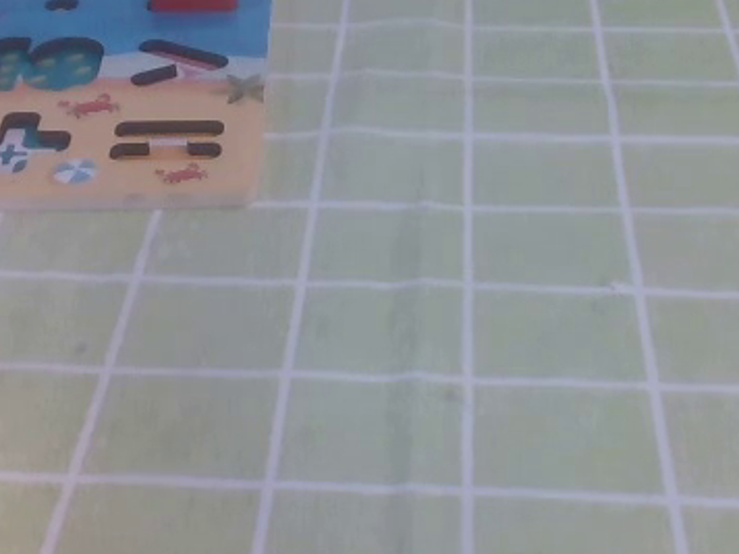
how far is it the spot at pixel column 715, row 536 to the spot at pixel column 370, row 254
[mm] Just the number. 135
Not the pixel distance, the real one: how far is the spot at pixel column 183, row 457 from the spot at pixel column 343, row 1, in mm? Just the number. 250
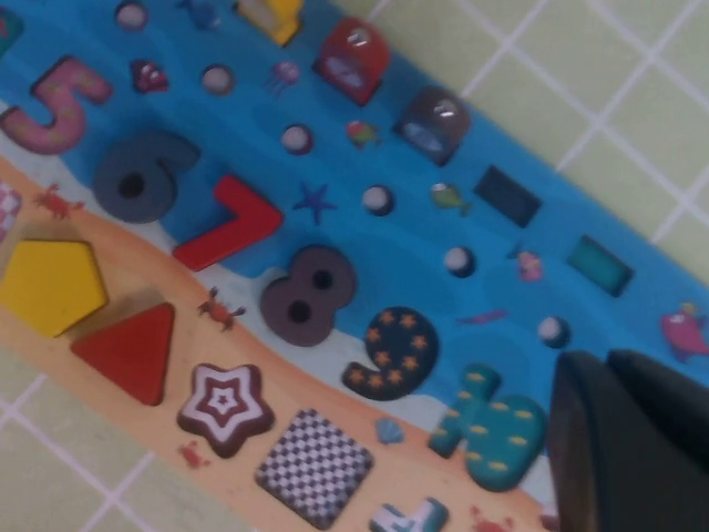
how far is it the spot at pixel column 158, row 43 to the spot at pixel column 52, row 173
[mm] Just the number. 65
Not the pixel distance, the real one: how far is the spot at pixel column 225, row 139 from the spot at pixel column 469, row 335, in mm? Just the number. 125
